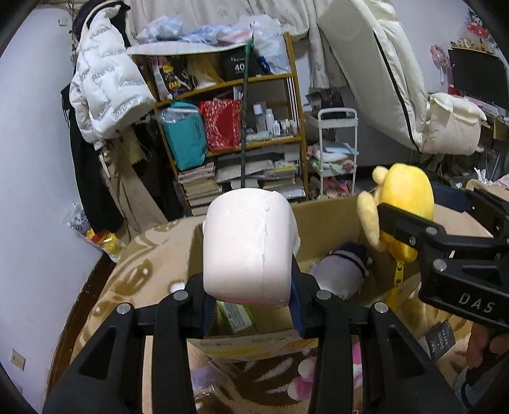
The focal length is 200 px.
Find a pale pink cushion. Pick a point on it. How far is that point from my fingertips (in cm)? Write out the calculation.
Where the fingertips would meet: at (251, 258), depth ≈ 13.1 cm
Pale pink cushion: at (248, 245), depth ≈ 8.1 cm
Forward = object depth − fingertip depth = 8.1 − 13.1 = -5.0 cm
Right of the fingertips ≈ -0.1 cm
Down from the fingertips ≈ -1.9 cm
Straight-line distance = √(forward² + right² + down²) = √((-5.0)² + (-0.1)² + (-1.9)²) = 5.3 cm
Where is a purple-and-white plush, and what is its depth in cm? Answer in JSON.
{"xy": [340, 271], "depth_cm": 21.0}
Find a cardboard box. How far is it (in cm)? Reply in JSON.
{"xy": [328, 220], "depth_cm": 25.2}
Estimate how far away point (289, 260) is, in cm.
8.6
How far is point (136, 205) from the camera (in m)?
0.911
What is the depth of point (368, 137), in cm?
114.2
